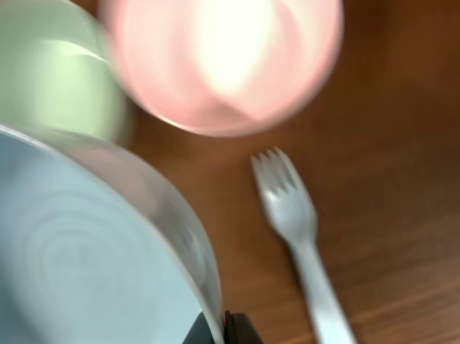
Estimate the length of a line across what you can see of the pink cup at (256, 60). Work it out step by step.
Real size ≈ 13.7 cm
Edges: (117, 60), (334, 60)
Size in the image = 334 − 117 = 217 px
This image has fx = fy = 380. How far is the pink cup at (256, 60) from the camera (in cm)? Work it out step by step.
Distance from the camera = focal length × real size ÷ size in the image = 380 × 13.7 ÷ 217 = 24.0 cm
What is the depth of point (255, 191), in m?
0.243
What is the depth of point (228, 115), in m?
0.241
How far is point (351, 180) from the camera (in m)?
0.233
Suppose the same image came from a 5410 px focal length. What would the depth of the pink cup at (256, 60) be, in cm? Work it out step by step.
Distance from the camera = focal length × real size ÷ size in the image = 5410 × 13.7 ÷ 217 = 341.6 cm
